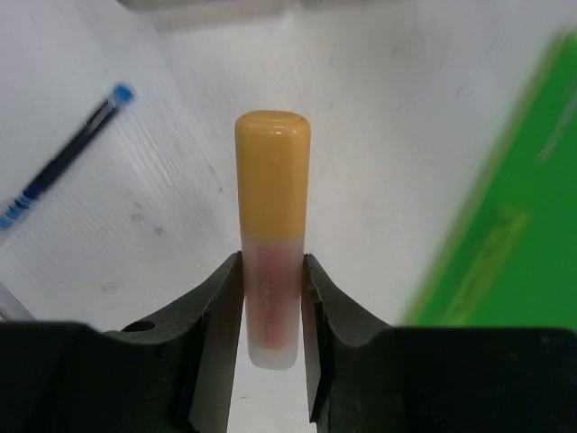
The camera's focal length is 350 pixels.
### Can you tell if the point at <155, 105> is closer to the camera than the point at <232, 314>? Yes or no?
no

### Which one's further back, the point at <59, 316> or the point at <187, 53>?
point at <59, 316>

### Depth to the point at <193, 281>, please. Use m.
0.240

### Looking at this photo, what's the depth of the point at <206, 168>? Use m.
0.216

### Tell me the distance from the viewpoint to the point at <179, 161>. Use m.
0.213

